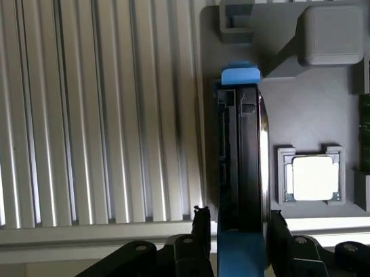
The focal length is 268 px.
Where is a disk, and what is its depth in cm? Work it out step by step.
Pixel: (240, 148)
Edge pixels: (219, 172), (268, 172)
Size in pixels = 268 - 219 = 49 px
Real size ≈ 2.3 cm
Distance = focal length · real size / size in pixels = 268 · 2.3 / 49 = 12.6 cm
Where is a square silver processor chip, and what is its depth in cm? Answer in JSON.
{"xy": [313, 177], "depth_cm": 25.3}
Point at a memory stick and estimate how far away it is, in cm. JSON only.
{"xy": [368, 128], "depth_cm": 25.0}
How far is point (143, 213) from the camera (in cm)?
28.1
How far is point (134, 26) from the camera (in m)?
0.27
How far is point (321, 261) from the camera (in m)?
0.09
